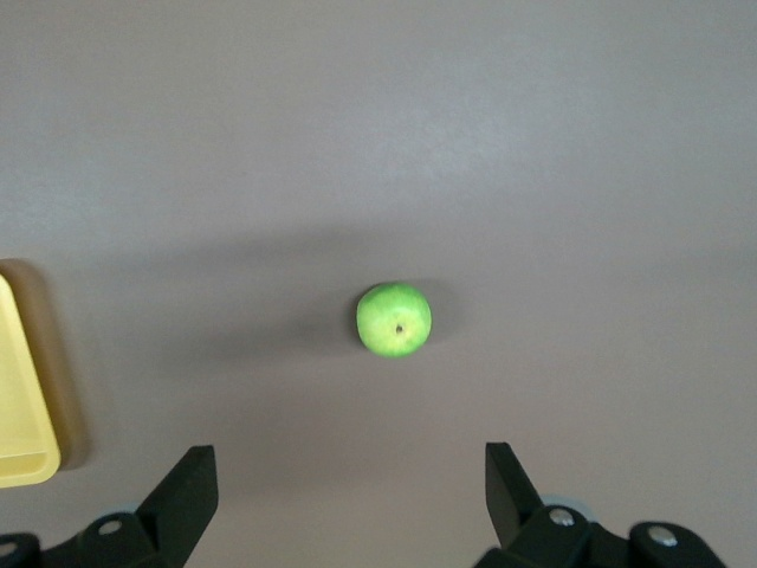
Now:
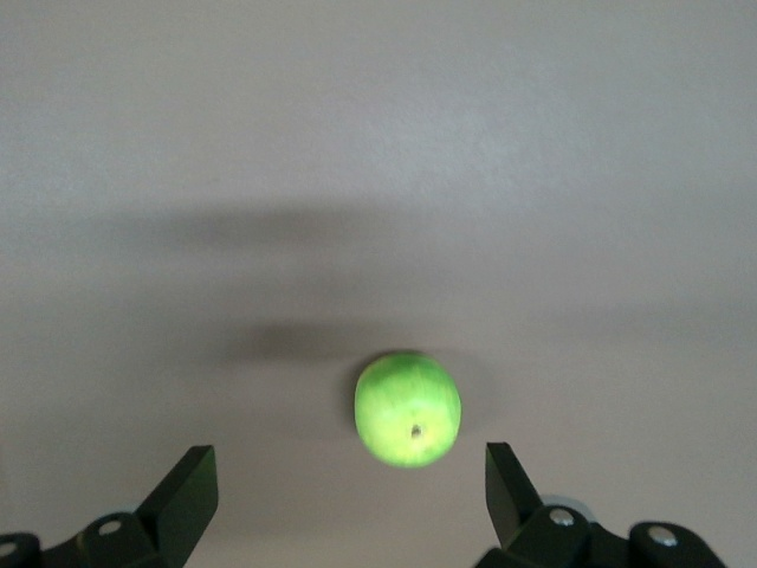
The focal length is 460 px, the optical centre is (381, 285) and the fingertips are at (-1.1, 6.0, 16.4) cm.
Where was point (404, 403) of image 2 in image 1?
[389, 309]
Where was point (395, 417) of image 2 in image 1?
[384, 319]
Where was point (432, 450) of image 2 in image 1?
[412, 341]
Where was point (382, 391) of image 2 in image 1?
[373, 303]
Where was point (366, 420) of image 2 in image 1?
[364, 325]
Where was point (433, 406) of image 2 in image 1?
[409, 310]
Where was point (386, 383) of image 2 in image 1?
[375, 298]
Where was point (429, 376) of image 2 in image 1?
[405, 291]
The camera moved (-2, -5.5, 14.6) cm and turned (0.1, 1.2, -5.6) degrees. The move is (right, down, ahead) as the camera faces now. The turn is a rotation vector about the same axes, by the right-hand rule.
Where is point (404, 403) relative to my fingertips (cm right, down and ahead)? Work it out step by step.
Match in image 1: (389, 309)
Lens distortion: small
Corrected for the turn = (389, 309) rotated by (-0.1, -1.2, 5.6) degrees = (377, 310)
Shift in y = 310 - 403 = -93 px
Pixels from centre = 310 - 285 = 25 px
Depth = (focal length * move down - pixels from centre * move ahead) / shift = (460 * (-5.5) - 25 * 14.6) / (-93) = (-2530 - 365) / (-93) = -2895 / (-93) = 31.1 cm
Right of the camera = (x - centre x) * depth / focal length = (404 - 381) * 31.1 / 460 = 1.6 cm
Down from the camera = (y - centre y) * depth / focal length = (403 - 285) * 31.1 / 460 = 8.0 cm
Offset = (right, down, depth) - fingertips = (1.6, 8.0, 31.1) - (-1.1, 6.0, 16.4) = (2.7, 2.0, 14.7) cm
Between the fingers? no
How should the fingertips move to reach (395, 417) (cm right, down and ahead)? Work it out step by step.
Match in image 1: (384, 319)
Lens distortion: small
Corrected for the turn = (384, 319) rotated by (-0.1, -1.2, 5.6) degrees = (371, 319)
Shift in y = 319 - 417 = -98 px
Pixels from centre = 319 - 285 = 34 px
Depth = (focal length * move down - pixels from centre * move ahead) / shift = (460 * (-5.5) - 34 * 14.6) / (-98) = (-2530 - 496.4) / (-98) = -3026.4 / (-98) = 30.9 cm
Right of the camera = (x - centre x) * depth / focal length = (395 - 381) * 30.9 / 460 = 0.9 cm
Down from the camera = (y - centre y) * depth / focal length = (417 - 285) * 30.9 / 460 = 8.9 cm
Offset = (right, down, depth) - fingertips = (0.9, 8.9, 30.9) - (-1.1, 6.0, 16.4) = (2.0, 2.9, 14.5) cm
Between the fingers? no
